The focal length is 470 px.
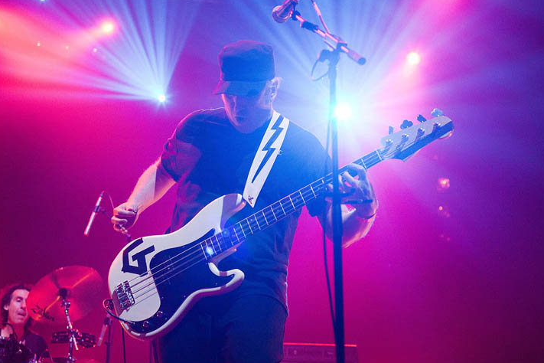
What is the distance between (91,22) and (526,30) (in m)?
5.25

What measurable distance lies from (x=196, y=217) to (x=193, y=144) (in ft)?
1.81

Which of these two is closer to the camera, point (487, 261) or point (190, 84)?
point (487, 261)

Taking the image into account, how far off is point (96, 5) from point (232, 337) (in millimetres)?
5590

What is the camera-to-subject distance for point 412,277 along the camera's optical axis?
528 centimetres

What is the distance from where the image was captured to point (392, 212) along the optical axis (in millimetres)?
5488

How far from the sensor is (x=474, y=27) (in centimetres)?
514

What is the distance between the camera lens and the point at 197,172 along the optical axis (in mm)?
2670

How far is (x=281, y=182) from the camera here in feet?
8.77

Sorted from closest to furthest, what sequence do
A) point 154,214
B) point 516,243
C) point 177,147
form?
point 177,147
point 516,243
point 154,214

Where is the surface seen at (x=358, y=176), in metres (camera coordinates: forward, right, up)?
(2.37, 0.43, 0.02)

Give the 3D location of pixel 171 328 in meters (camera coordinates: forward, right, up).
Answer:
(2.25, -0.48, -0.70)

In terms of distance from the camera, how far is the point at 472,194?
5097 mm

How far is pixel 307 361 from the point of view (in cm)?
376

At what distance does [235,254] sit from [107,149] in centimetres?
444

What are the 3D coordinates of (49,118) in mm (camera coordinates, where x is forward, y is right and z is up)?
(6301, -2982, 845)

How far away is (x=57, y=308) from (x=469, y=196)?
4.61 metres

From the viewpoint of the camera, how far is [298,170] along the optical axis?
2728 millimetres

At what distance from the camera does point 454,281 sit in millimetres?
5083

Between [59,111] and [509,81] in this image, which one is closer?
[509,81]

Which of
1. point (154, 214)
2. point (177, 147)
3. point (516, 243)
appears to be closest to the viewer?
point (177, 147)

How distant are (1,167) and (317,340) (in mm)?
4599
